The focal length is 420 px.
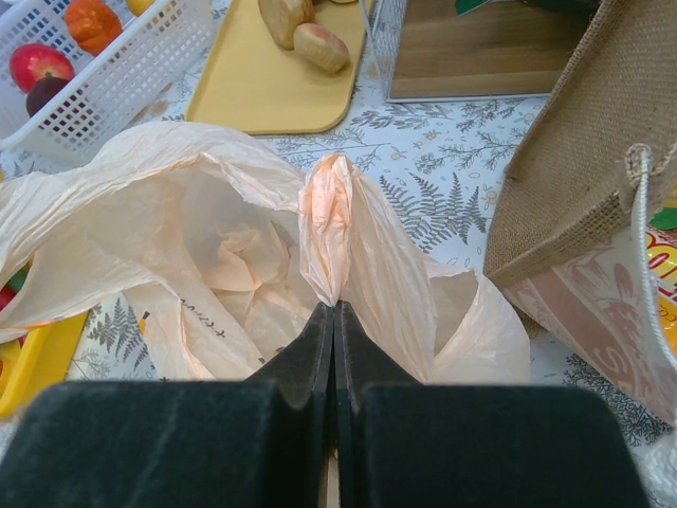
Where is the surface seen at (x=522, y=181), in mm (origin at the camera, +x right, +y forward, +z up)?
(157, 353, 66)

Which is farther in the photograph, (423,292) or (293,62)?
(293,62)

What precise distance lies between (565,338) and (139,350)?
393 mm

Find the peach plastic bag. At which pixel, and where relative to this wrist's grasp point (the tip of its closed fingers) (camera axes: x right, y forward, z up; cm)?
[212,243], offset (-11.1, 22.0, 3.2)

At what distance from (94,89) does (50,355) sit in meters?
0.313

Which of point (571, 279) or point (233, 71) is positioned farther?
point (233, 71)

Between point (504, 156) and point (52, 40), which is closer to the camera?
point (504, 156)

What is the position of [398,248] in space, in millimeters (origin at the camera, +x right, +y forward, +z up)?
(23, 163, 4)

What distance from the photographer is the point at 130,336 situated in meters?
0.441

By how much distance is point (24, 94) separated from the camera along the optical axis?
0.620m

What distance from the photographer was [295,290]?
37.9cm

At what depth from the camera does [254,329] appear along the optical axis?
1.167 ft

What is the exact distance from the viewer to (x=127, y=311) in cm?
45.4

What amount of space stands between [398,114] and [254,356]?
296 millimetres

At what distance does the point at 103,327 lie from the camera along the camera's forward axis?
45.6cm

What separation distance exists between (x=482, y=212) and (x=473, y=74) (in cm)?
15.7

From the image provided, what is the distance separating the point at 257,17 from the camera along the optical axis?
0.583 meters

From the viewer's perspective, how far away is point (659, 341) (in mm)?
107
